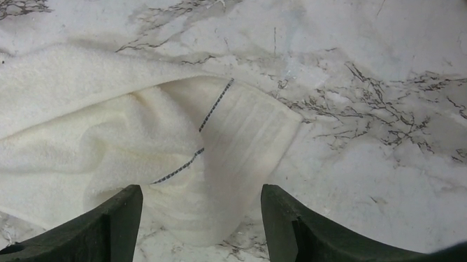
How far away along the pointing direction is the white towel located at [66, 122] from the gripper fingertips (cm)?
About 12.1 centimeters along the axis.
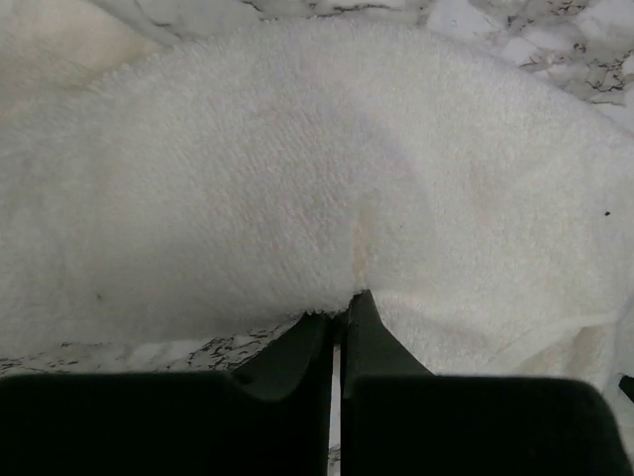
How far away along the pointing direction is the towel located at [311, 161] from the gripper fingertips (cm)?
About 2.7 centimeters along the axis.
